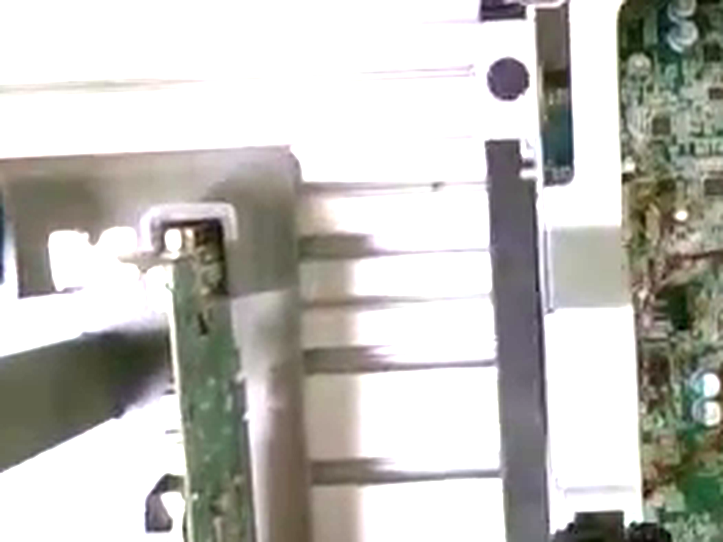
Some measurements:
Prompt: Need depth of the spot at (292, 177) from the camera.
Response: 382 mm

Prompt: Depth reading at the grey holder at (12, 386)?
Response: 304 mm

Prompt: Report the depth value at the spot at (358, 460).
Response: 384 mm

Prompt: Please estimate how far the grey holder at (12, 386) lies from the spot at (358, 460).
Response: 126 mm

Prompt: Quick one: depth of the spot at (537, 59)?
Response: 220 mm

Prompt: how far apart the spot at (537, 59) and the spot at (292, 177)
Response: 173 mm

